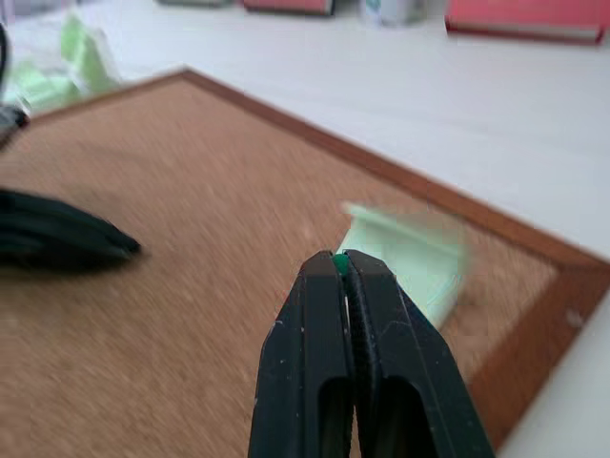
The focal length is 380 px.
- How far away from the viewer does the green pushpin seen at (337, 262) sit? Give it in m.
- 0.087 m or so.
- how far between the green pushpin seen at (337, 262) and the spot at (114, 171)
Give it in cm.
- Best guess: 21.3 cm.
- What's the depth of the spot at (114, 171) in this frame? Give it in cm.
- The depth is 24.7 cm.
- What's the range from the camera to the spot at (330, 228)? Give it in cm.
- 19.1 cm from the camera.
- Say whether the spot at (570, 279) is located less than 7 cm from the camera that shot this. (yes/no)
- No
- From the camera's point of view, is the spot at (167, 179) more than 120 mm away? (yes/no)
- Yes
